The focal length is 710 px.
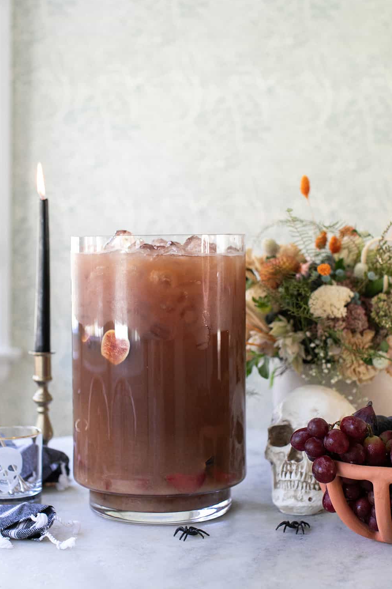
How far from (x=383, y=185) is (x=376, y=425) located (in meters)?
1.66

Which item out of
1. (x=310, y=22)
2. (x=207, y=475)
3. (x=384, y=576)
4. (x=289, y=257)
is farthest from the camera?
(x=310, y=22)

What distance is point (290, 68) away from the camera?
2.29 m

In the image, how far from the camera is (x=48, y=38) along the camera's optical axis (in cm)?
230

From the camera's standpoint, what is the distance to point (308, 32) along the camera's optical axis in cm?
228

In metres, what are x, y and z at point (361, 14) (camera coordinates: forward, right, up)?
(2.26, 0.53, 0.89)

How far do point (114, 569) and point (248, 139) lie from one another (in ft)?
5.97

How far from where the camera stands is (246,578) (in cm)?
67

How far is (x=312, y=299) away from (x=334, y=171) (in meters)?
1.36

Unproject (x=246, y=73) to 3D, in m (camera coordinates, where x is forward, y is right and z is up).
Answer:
(2.30, 0.17, 0.72)

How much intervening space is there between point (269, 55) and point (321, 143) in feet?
1.09

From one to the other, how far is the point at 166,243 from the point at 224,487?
29 centimetres

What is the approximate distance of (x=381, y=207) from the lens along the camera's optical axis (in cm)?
232

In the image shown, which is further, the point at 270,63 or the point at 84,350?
the point at 270,63

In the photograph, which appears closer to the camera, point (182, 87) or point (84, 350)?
point (84, 350)

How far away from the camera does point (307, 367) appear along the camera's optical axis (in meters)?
1.06

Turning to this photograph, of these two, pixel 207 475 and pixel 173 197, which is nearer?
pixel 207 475

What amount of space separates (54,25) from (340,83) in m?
0.95

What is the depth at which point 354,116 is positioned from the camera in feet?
7.52

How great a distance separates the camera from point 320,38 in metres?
2.27

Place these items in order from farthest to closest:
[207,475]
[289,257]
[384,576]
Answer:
[289,257]
[207,475]
[384,576]

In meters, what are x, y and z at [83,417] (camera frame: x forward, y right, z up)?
(0.86, -0.14, -0.15)

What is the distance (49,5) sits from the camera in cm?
229
